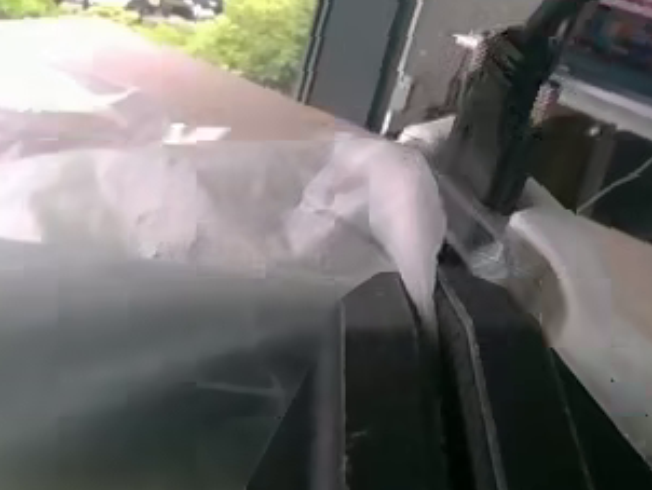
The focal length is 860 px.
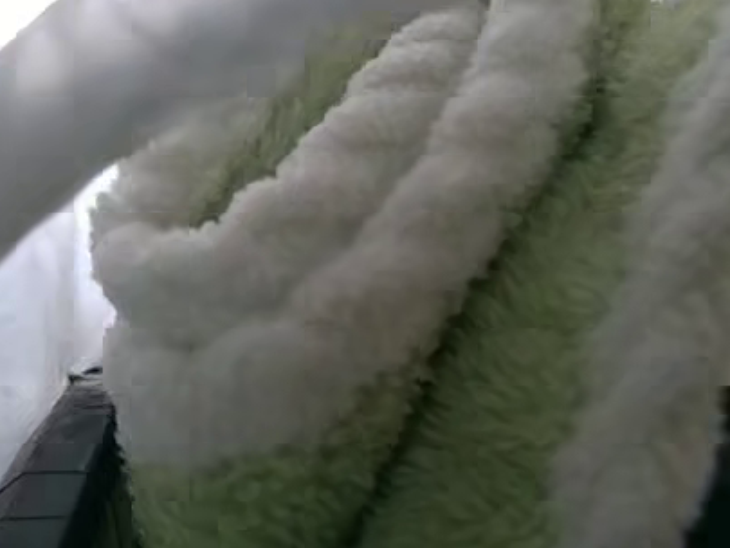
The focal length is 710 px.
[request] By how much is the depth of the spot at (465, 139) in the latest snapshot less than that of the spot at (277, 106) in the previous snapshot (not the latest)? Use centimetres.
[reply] 67.5 centimetres.
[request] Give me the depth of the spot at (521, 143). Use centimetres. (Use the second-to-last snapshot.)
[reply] ~12.1 centimetres.
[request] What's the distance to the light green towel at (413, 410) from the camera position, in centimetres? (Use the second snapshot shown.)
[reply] ~6.2 centimetres.
